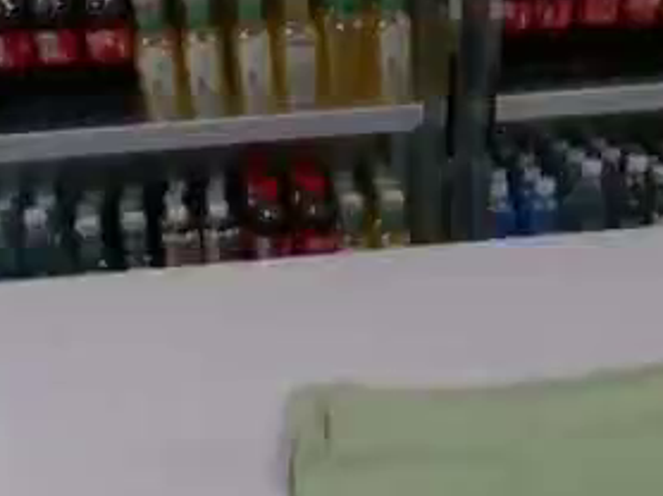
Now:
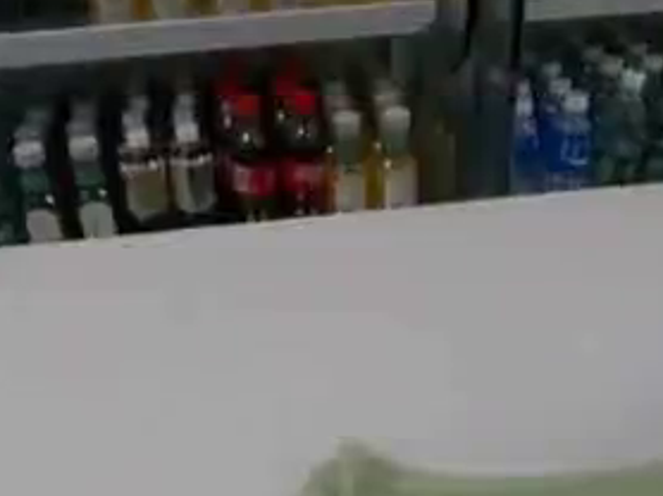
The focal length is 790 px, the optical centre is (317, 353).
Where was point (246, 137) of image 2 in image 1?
[267, 213]
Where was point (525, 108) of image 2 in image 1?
[501, 190]
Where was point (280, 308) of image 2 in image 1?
[291, 302]
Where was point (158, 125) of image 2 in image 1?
[194, 203]
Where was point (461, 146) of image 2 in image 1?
[448, 223]
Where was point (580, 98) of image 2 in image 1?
[549, 183]
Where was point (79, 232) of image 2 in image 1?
hidden
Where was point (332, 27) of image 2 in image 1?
[339, 125]
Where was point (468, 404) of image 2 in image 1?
[403, 349]
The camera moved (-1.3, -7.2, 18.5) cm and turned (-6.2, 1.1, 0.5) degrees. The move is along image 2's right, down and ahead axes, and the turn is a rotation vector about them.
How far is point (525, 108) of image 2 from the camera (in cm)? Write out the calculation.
In image 1: (501, 190)
Lens distortion: small
Corrected for the turn = (501, 190) rotated by (6.2, -1.1, -0.5) degrees = (488, 98)
Parallax in x = 488 − 525 = -37 px
Pixels from centre = 488 − 317 = 171 px
Depth = (focal length × move right − pixels from centre × move ahead) / parallax = (790 × (-1.3) − 171 × 18.5) / (-37) = (-1027 − 3163.5) / (-37) = -4190.5 / (-37) = 113.3 cm
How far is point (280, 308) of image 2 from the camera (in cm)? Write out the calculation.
In image 1: (291, 302)
Lens distortion: small
Corrected for the turn = (291, 302) rotated by (6.2, -1.1, -0.5) degrees = (275, 215)
Parallax in y = 215 − 308 = -93 px
Pixels from centre = 215 − 353 = -138 px
Depth = (focal length × move down − pixels from centre × move ahead) / parallax = (790 × (-7.2) − (-138) × 18.5) / (-93) = (-5688 − (-2553)) / (-93) = -3135 / (-93) = 33.7 cm
